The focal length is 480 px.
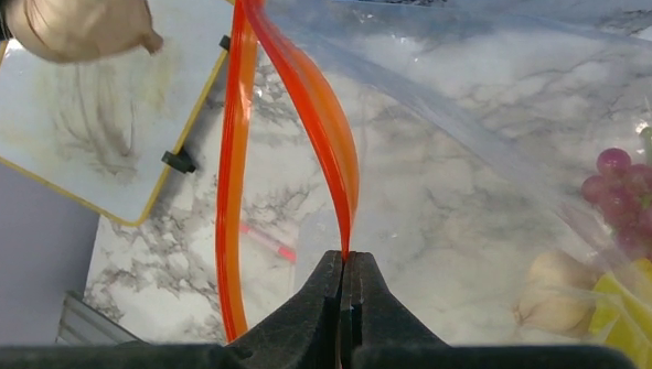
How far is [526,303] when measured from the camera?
30.7cm

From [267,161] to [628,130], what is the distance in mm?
333

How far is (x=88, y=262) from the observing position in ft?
2.51

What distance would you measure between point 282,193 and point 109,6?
33.1 cm

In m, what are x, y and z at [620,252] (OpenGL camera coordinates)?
(0.178, -0.041, -0.271)

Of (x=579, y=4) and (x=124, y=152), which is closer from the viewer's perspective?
(x=579, y=4)

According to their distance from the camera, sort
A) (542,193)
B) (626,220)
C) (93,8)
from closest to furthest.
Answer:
(93,8)
(626,220)
(542,193)

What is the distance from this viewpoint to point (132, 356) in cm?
3.4

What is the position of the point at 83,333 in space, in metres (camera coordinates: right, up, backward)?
(-0.344, -0.213, -0.704)

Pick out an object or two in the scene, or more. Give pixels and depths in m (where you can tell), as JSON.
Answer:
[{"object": "zipper", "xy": [230, 156]}, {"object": "zip-top bag", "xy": [474, 145], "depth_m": 0.355}]

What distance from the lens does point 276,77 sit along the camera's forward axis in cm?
51.6

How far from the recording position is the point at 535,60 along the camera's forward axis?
13.28 inches

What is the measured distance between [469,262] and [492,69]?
0.15 meters

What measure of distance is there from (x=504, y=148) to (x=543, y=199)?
48 mm

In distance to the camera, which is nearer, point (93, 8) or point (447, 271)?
point (93, 8)

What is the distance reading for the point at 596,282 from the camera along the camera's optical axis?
266mm

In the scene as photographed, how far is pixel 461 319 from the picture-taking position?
0.34m

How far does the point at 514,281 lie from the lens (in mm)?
323
